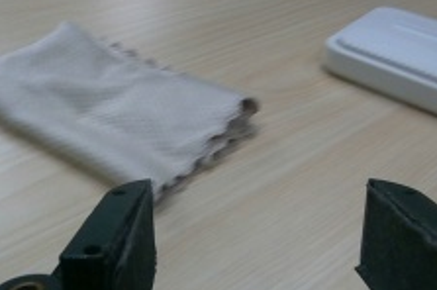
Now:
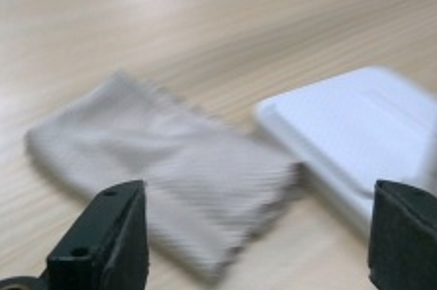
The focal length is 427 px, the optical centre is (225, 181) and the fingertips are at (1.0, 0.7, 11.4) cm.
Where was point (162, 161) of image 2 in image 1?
[109, 100]
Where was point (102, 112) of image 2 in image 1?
[51, 59]
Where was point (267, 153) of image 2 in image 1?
[216, 91]
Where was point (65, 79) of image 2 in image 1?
[19, 39]
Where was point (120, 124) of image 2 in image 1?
[69, 69]
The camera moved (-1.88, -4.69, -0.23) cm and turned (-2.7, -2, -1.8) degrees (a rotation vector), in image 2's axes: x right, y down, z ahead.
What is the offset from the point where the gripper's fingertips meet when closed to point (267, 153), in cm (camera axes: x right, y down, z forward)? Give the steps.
In image 1: (216, 91)
Lens distortion: small
With the camera's turn undone = (216, 91) rotated by (2.7, 2, 1.8) degrees = (234, 70)
Disparity in y = 70 - 153 = -83 px
Pixels from centre = 70 - 181 = -111 px
Depth = (focal length * move down - pixels from centre * move ahead) / disparity = (427 * (-4.69) - (-111) * (-0.23)) / (-83) = (-2002.63 - 25.53) / (-83) = -2028.16 / (-83) = 24.4 cm
Right of the camera = (x - centre x) * depth / focal length = (267 - 225) * 24.4 / 427 = 2.4 cm
Down from the camera = (y - centre y) * depth / focal length = (153 - 181) * 24.4 / 427 = -1.6 cm
From the fingertips = (right, down, depth) - fingertips = (2.4, -1.6, 24.4) - (1.0, 0.7, 11.4) = (1.4, -2.3, 13.0) cm
Would closing now pinch that exact spot? no
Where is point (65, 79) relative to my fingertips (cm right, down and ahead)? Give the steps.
In image 1: (19, 39)
Lens distortion: small
With the camera's turn undone = (19, 39) rotated by (2.7, 2, 1.8) degrees = (39, 13)
Disparity in y = 13 - 79 = -66 px
Pixels from centre = 13 - 181 = -168 px
Depth = (focal length * move down - pixels from centre * move ahead) / disparity = (427 * (-4.69) - (-168) * (-0.23)) / (-66) = (-2002.63 - 38.64) / (-66) = -2041.27 / (-66) = 30.9 cm
Right of the camera = (x - centre x) * depth / focal length = (65 - 225) * 30.9 / 427 = -11.6 cm
Down from the camera = (y - centre y) * depth / focal length = (79 - 181) * 30.9 / 427 = -7.4 cm
From the fingertips = (right, down, depth) - fingertips = (-11.6, -7.4, 30.9) - (1.0, 0.7, 11.4) = (-12.6, -8.1, 19.5) cm
Would closing now pinch that exact spot? no
